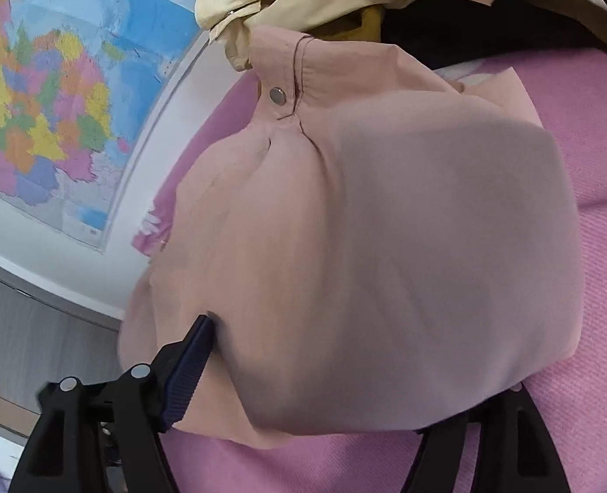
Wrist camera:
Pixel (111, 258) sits 721 millimeters from the camera.
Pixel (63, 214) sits 516 millimeters from the camera.
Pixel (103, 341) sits 1112 millimeters from the camera.
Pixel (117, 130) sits 345 millimeters from the camera.
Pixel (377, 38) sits 130 millimeters from the camera.
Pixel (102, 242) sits 634 millimeters from the camera.
